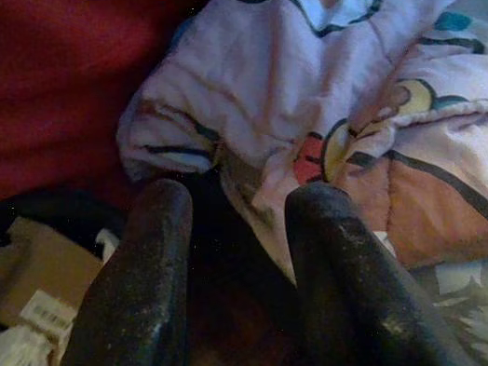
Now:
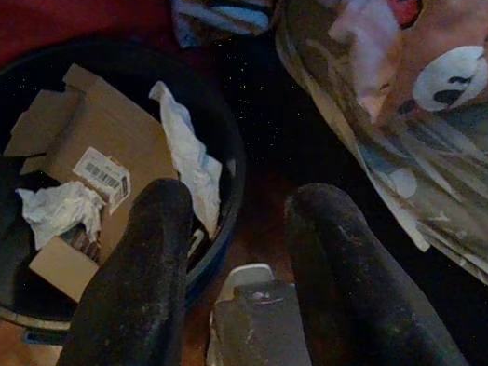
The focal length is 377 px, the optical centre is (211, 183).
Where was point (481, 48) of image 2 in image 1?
[384, 233]
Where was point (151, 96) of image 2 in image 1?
[97, 241]
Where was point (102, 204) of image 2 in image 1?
[51, 348]
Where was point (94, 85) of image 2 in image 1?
[40, 232]
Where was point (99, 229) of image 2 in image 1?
out of view
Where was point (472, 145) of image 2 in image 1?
hidden
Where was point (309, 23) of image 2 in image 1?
[245, 170]
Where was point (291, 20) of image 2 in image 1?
[230, 164]
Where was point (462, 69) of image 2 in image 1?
hidden
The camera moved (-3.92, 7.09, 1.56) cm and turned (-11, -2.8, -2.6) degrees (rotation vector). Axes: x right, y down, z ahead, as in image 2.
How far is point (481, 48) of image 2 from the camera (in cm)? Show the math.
Same point in image 1: (384, 233)
Lens distortion: too large to triangulate
Estimated depth ≈ 21.9 cm
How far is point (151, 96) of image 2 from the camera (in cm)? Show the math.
Same point in image 1: (97, 241)
Lens distortion: small
Corrected for the turn = (97, 241) rotated by (11, 2.8, 2.6) degrees = (117, 163)
Shift in y = 163 − 96 = 67 px
Pixels from centre = 163 − 183 = -20 px
Depth = (focal length × move down − pixels from centre × move ahead) ÷ shift = (377 × 7.09 − (-20) × 1.56) ÷ 67 = (2672.93 − (-31.2)) ÷ 67 = 2704.13 ÷ 67 = 40.4 cm
